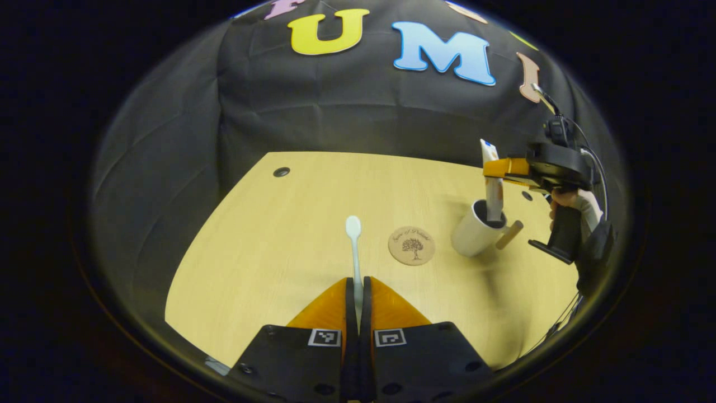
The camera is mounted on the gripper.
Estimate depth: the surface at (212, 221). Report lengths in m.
0.379 m
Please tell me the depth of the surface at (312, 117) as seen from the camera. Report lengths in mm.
614 mm
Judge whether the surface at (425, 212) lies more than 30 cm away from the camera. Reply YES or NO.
YES
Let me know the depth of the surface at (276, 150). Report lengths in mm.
735 mm
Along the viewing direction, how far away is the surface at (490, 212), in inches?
10.8 in
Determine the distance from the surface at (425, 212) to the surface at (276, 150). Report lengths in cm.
70.7 cm
